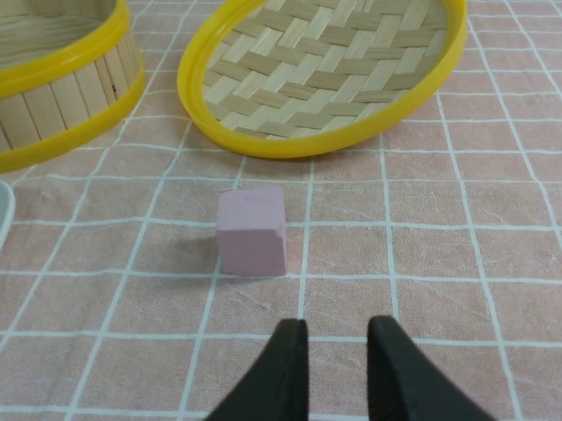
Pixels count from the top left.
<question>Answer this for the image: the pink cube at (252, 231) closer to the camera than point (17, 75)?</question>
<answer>Yes</answer>
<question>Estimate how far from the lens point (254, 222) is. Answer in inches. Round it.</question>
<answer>11 inches</answer>
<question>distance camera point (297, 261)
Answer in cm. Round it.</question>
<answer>30 centimeters</answer>
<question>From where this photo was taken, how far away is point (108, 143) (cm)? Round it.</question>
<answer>40 centimeters</answer>
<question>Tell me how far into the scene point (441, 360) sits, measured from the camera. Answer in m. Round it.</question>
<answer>0.24 meters</answer>
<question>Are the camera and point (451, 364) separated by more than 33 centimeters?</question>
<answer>No</answer>
